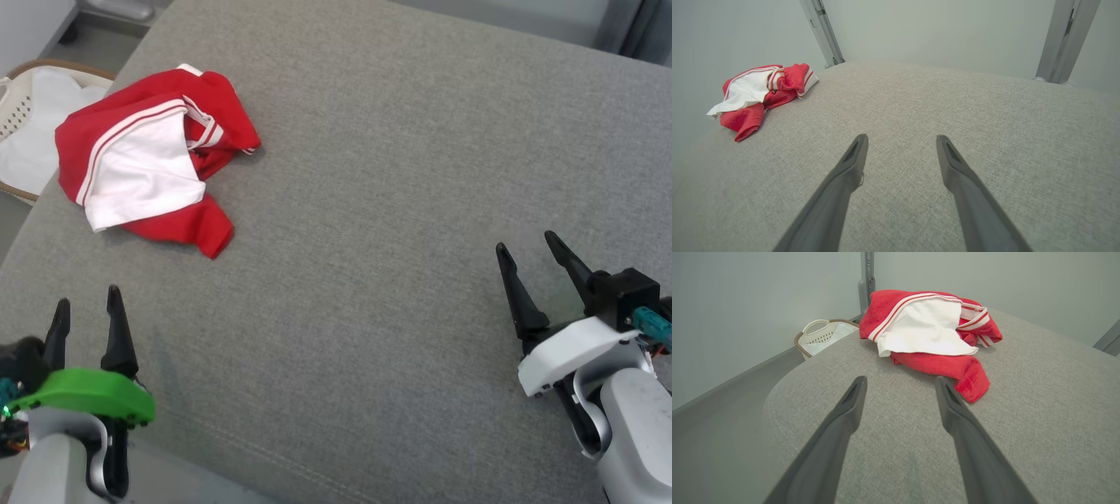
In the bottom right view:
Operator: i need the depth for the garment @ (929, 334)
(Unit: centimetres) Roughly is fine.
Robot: 21
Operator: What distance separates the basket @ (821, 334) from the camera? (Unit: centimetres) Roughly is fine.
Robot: 71
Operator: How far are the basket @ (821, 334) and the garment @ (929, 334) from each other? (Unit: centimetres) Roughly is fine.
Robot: 62
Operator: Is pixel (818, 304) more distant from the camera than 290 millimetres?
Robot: yes
